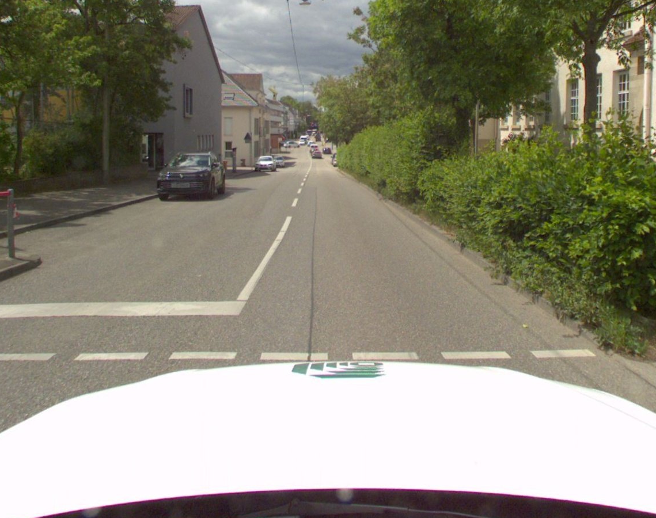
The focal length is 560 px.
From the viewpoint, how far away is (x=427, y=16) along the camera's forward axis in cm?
1116

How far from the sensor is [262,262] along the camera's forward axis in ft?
25.8

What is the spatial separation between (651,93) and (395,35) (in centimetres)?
954

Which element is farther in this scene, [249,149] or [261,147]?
[261,147]

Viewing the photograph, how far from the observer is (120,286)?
6.58 m

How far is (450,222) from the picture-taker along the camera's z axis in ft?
35.2

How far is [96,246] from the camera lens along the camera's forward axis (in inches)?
368

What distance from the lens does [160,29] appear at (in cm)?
2430

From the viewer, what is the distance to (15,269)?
24.6ft

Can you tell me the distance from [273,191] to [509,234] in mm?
15752

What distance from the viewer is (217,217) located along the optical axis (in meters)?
13.1

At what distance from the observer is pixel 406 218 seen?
1306 cm

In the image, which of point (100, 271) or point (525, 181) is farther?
point (100, 271)

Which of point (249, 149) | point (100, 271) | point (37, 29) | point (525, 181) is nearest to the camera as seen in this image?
point (525, 181)

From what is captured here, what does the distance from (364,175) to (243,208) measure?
13.8 m

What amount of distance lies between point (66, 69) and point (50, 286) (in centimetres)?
1562

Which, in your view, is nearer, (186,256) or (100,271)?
(100,271)

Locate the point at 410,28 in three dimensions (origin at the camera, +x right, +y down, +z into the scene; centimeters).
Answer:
(178, -491, 1145)

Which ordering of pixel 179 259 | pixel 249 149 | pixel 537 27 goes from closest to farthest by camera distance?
1. pixel 537 27
2. pixel 179 259
3. pixel 249 149

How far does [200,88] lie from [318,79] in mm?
12615

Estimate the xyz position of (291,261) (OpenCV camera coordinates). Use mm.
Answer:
(-522, 10, 7940)

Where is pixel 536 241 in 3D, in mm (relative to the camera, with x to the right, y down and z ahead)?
(2332, -210, 6339)

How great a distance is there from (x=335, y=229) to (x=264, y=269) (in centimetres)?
408
